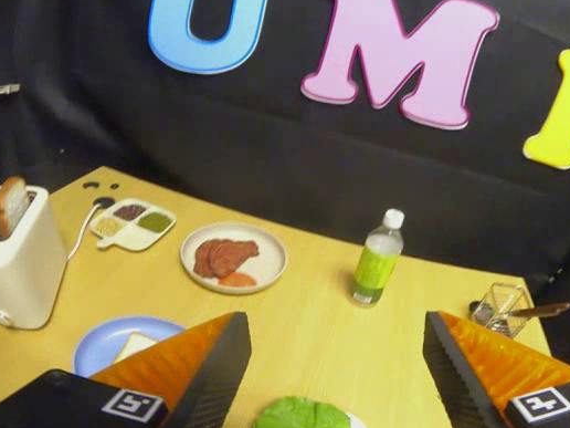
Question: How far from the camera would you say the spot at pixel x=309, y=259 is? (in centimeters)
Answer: Roughly 74.2 centimeters.

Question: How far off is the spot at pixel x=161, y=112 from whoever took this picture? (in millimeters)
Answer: Roughly 836 millimeters.

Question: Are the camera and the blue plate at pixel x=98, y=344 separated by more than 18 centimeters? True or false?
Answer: True.

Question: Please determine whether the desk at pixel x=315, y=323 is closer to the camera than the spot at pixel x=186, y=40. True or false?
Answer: True.

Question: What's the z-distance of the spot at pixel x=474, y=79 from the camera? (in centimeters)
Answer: Roughly 59.8 centimeters.

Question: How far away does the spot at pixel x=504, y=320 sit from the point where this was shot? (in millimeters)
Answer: Roughly 524 millimeters.

